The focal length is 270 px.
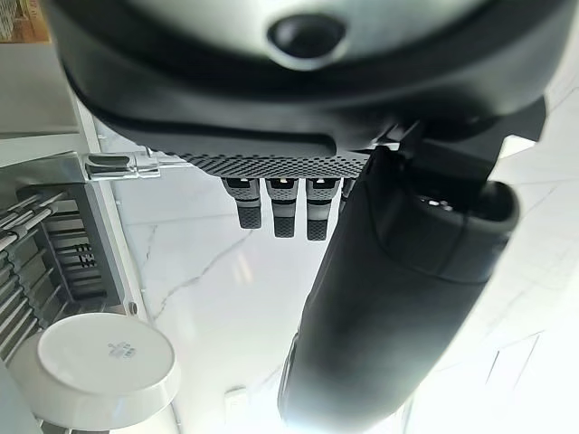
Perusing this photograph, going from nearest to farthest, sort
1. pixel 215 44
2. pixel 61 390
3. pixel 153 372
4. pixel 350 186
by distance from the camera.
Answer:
pixel 215 44 < pixel 350 186 < pixel 61 390 < pixel 153 372

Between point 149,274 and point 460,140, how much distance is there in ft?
2.149

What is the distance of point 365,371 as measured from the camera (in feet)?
0.226

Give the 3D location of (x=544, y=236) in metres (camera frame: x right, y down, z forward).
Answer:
(0.840, 0.031, 0.954)

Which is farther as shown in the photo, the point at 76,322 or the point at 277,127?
the point at 76,322

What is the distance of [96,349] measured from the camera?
0.312 meters

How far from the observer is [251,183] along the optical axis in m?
0.146

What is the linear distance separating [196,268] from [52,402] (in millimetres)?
386

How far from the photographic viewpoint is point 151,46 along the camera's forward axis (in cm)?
4.3

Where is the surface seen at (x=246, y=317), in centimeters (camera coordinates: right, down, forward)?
(-15.3, 24.4, 73.9)

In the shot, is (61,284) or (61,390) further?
(61,284)

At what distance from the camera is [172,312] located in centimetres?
64.1

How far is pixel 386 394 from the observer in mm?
73

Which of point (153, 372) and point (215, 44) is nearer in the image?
point (215, 44)

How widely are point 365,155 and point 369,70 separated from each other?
0.161 ft

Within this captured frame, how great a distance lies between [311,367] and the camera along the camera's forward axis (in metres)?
0.076

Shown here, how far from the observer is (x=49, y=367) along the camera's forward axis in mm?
265

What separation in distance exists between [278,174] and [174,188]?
50.1 cm

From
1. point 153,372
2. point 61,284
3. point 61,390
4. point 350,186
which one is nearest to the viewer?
point 350,186

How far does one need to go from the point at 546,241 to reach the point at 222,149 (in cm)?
126.8

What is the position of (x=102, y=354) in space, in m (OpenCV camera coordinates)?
(-0.227, 0.144, 0.309)

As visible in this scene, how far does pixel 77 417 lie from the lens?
253mm

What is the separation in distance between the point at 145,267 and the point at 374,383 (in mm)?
619
